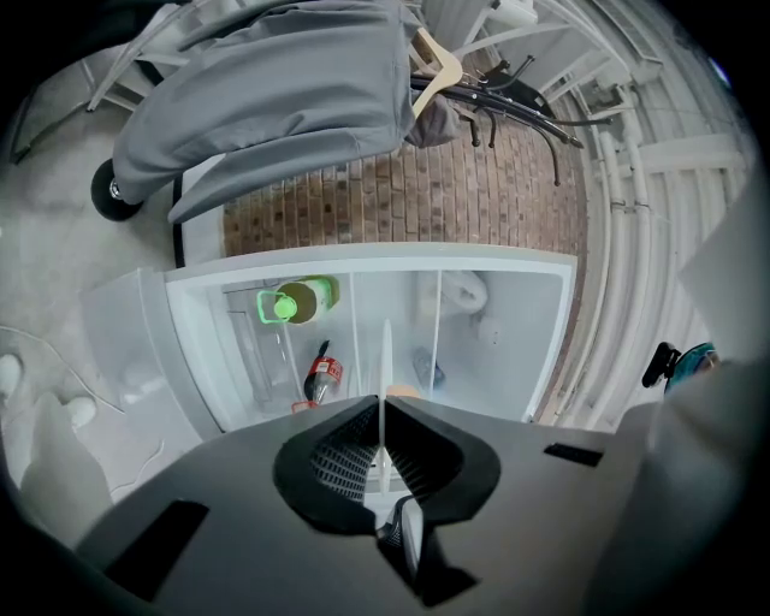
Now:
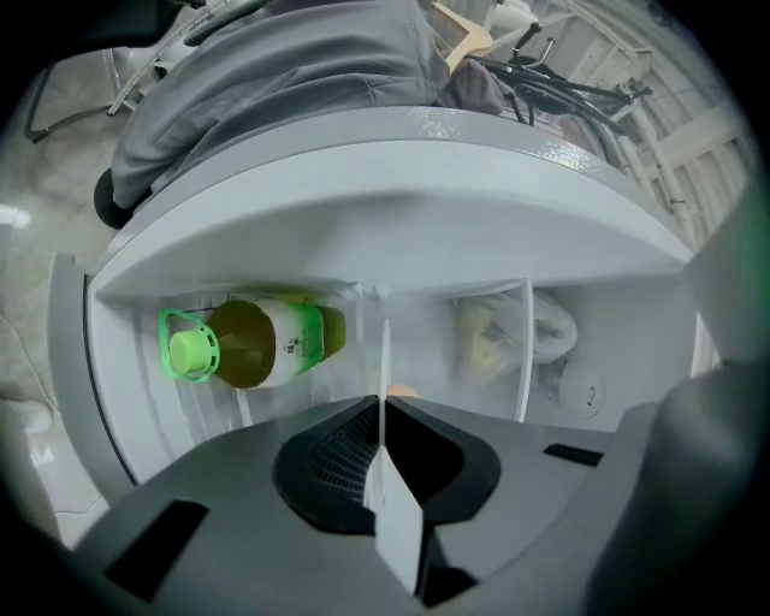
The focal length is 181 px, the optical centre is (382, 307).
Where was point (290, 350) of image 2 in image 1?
[322, 303]
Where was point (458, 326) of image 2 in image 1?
[415, 286]
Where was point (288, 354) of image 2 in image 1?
[321, 305]
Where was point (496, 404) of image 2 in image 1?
[442, 343]
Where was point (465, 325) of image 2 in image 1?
[418, 286]
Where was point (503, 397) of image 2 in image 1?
[447, 338]
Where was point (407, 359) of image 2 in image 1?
[380, 307]
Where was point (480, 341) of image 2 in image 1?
[426, 297]
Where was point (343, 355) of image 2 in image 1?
[340, 304]
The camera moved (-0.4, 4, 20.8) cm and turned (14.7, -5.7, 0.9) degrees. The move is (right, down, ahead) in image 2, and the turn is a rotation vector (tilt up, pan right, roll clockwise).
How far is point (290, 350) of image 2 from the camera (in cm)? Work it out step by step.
In image 1: (322, 303)
Lens distortion: small
Without the rotation = (322, 303) rotated by (-14.7, 5.7, -0.9) degrees = (340, 351)
Parallax in x = 340 − 290 = 50 px
Pixels from centre = 340 − 382 = -42 px
Depth = (focal length × move right − pixels from centre × move ahead) ÷ parallax = (181 × (-0.4) − (-42) × 20.8) ÷ 50 = (-72.4 − (-873.6)) ÷ 50 = 801.2 ÷ 50 = 16.0 cm
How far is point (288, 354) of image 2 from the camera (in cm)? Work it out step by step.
In image 1: (321, 305)
Lens distortion: too large to triangulate
Estimated depth ≈ 15.7 cm
